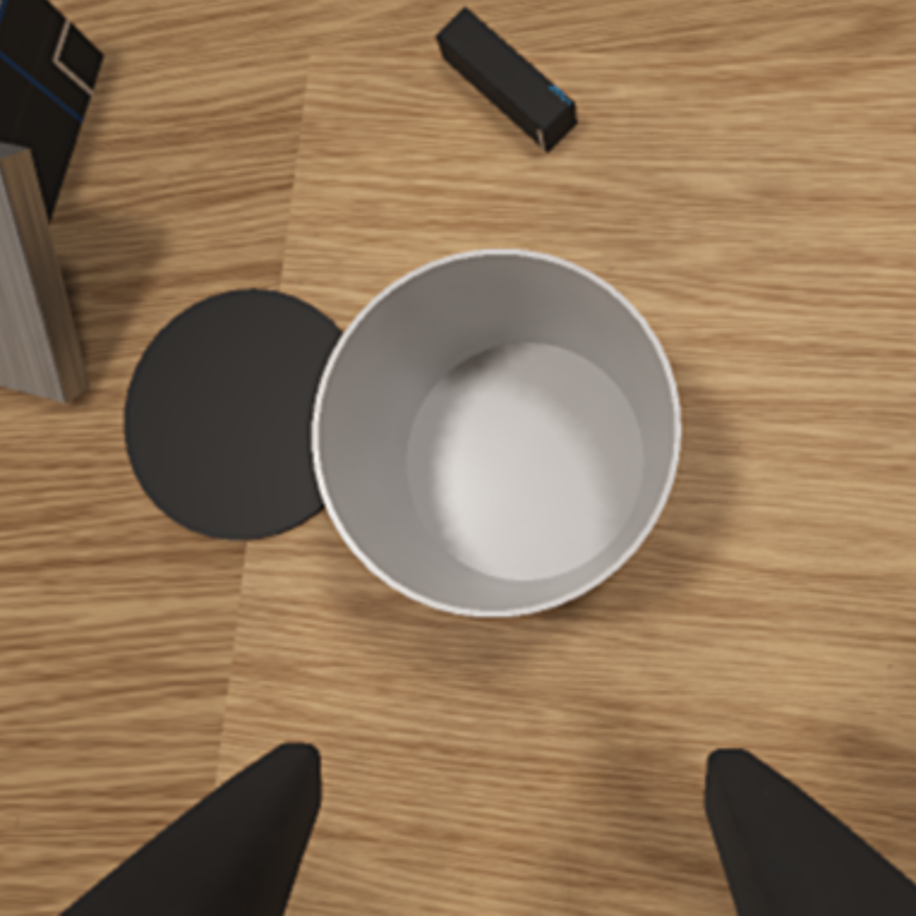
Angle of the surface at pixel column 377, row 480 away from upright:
7 degrees
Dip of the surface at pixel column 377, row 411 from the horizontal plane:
84 degrees
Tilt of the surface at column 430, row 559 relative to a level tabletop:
82 degrees
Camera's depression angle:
77 degrees
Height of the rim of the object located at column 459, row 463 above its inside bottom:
0.065 m
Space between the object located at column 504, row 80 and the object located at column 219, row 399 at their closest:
0.093 m
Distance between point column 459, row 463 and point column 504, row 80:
0.128 m
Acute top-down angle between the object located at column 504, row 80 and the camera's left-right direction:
46 degrees
